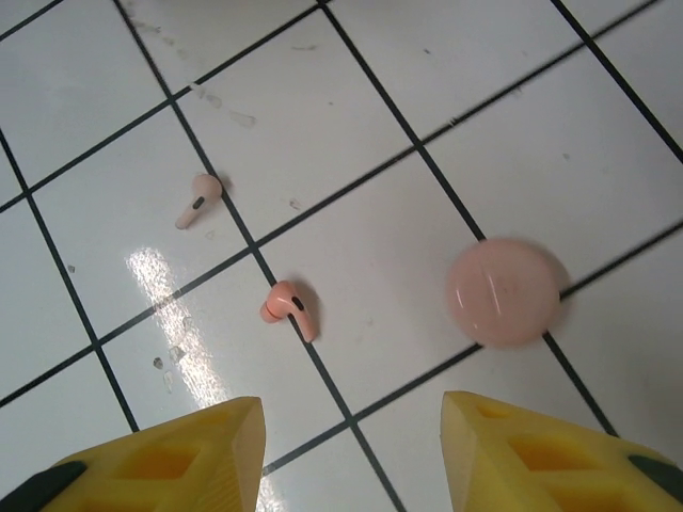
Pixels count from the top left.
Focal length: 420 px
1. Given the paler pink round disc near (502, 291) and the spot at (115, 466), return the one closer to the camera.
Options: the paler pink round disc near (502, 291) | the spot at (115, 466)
the spot at (115, 466)
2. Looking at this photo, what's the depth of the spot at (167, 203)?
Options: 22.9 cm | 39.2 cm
22.9 cm
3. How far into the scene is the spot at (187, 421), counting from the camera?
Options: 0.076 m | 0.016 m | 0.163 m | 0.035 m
0.076 m
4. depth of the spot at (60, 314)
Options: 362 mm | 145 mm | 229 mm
229 mm
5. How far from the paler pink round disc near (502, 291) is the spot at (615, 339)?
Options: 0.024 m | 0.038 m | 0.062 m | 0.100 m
0.062 m
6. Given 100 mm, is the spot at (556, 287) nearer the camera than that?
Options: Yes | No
No
